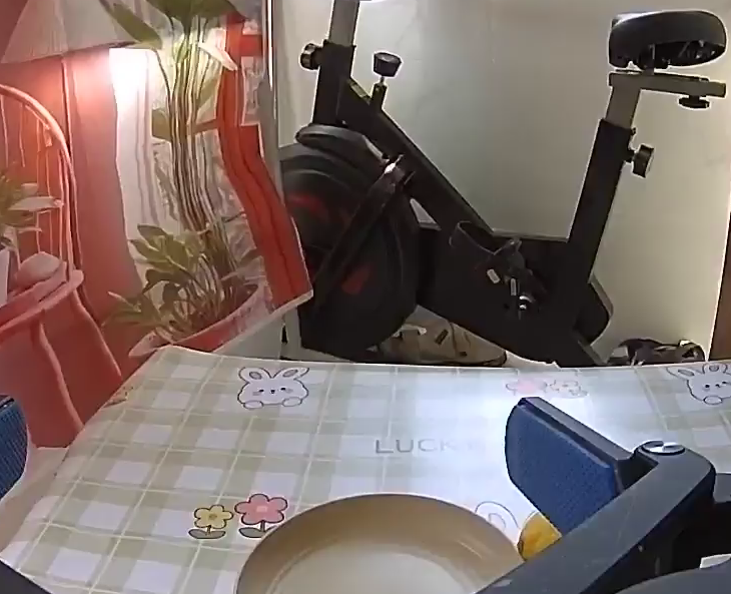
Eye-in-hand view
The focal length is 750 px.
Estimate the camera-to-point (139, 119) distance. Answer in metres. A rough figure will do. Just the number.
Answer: 1.2
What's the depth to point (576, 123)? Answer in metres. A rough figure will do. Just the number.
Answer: 1.5
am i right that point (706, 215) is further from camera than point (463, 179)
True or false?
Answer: false
